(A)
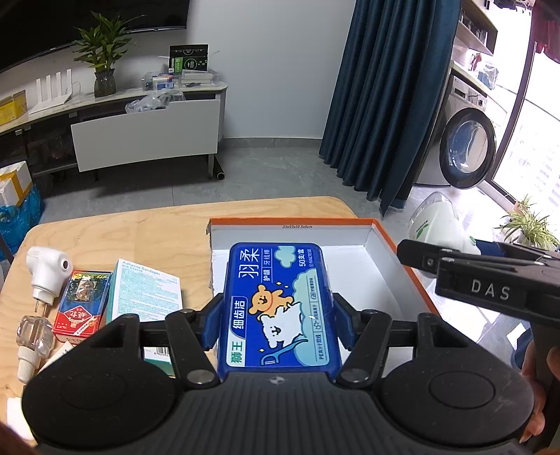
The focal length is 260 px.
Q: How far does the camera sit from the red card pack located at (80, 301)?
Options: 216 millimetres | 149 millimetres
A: 216 millimetres
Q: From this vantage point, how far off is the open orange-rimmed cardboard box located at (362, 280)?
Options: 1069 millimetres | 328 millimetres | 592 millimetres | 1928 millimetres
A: 328 millimetres
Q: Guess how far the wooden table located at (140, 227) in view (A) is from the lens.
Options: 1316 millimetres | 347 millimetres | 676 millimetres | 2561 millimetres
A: 347 millimetres
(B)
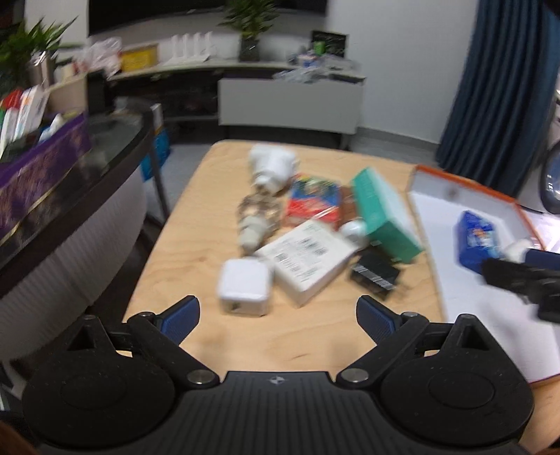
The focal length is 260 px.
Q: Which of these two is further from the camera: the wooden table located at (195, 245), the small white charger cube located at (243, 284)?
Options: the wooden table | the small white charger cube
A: the wooden table
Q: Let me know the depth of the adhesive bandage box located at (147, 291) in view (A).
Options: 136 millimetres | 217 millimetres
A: 217 millimetres
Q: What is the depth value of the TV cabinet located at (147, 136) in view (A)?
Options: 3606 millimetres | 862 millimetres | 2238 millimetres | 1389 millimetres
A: 862 millimetres
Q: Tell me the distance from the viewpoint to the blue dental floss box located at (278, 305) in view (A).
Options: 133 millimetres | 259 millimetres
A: 133 millimetres
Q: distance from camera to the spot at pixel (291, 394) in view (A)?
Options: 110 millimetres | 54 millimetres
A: 54 millimetres
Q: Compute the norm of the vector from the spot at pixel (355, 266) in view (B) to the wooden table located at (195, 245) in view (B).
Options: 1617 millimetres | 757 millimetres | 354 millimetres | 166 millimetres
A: 166 millimetres
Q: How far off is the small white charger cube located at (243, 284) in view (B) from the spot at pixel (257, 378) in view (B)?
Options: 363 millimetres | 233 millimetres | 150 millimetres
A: 150 millimetres
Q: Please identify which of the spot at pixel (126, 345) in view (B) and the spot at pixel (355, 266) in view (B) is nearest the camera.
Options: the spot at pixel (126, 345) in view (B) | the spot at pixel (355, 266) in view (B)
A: the spot at pixel (126, 345) in view (B)
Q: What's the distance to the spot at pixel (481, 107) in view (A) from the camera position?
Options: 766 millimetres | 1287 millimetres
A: 1287 millimetres
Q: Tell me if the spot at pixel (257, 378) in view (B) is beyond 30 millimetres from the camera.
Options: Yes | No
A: Yes
